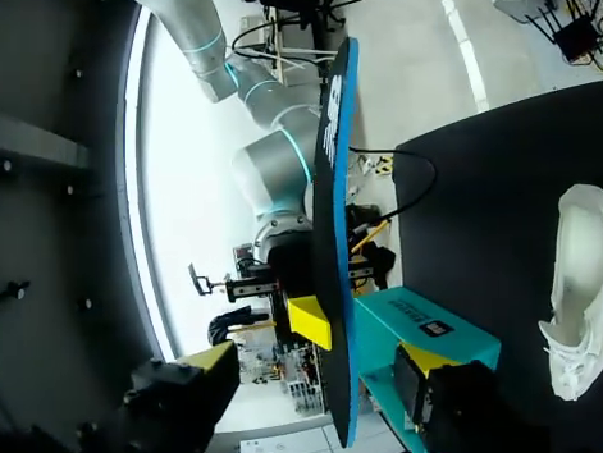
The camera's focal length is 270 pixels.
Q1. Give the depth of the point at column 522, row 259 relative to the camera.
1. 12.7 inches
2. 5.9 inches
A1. 1

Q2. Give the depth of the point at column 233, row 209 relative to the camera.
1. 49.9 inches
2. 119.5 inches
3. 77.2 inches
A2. 2

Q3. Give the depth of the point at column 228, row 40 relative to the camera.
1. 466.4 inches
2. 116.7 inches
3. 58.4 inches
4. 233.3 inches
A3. 2

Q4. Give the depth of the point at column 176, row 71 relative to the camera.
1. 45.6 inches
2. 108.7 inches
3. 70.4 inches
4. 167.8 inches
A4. 2

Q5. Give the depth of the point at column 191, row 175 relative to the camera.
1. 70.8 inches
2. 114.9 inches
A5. 2

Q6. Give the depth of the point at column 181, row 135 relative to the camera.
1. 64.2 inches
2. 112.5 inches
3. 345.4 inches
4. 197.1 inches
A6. 2

